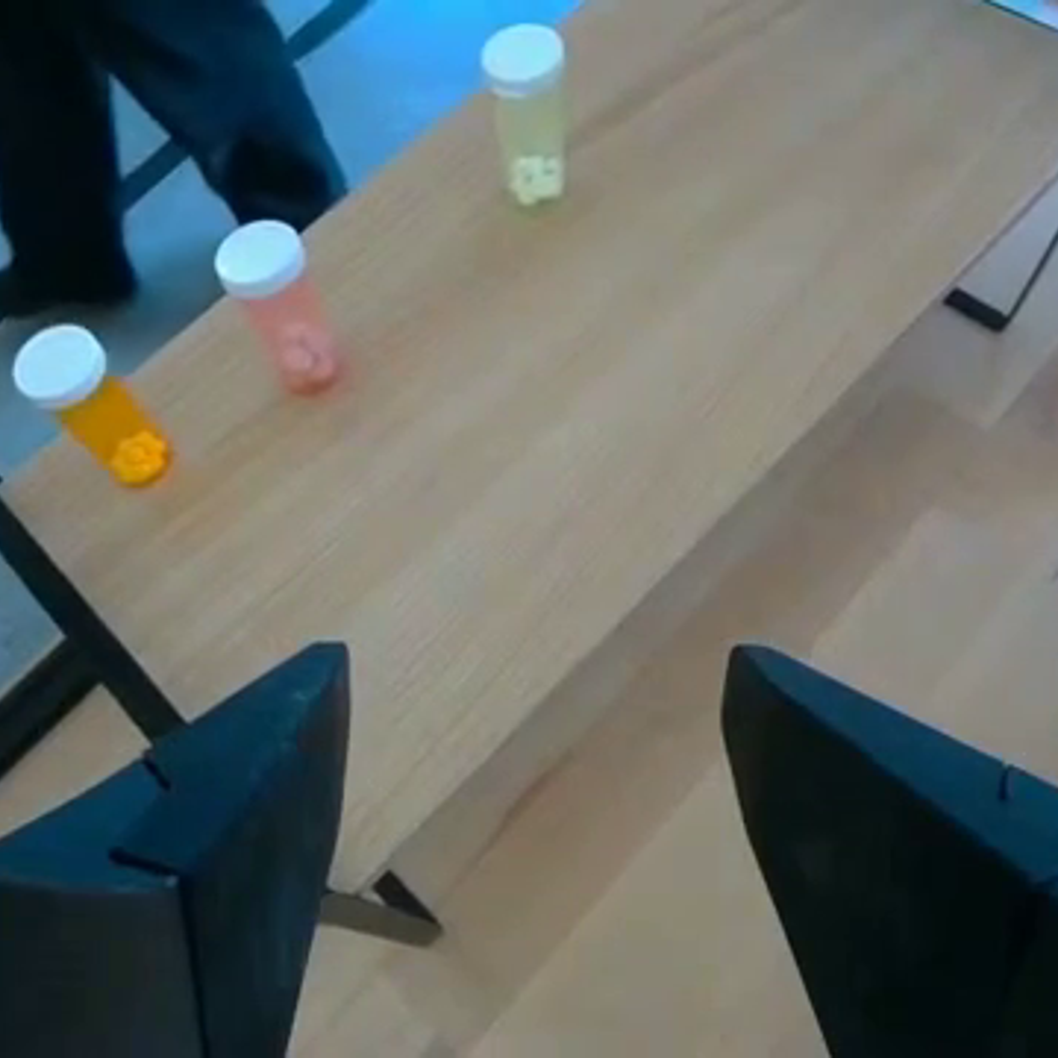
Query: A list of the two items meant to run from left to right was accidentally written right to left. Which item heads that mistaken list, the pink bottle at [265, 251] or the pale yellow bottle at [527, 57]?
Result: the pale yellow bottle
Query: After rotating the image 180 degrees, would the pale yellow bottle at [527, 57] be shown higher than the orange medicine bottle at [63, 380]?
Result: no
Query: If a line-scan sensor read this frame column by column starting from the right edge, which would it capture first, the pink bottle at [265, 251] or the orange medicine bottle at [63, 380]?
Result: the pink bottle
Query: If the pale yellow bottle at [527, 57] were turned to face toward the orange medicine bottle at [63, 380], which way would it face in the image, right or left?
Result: left
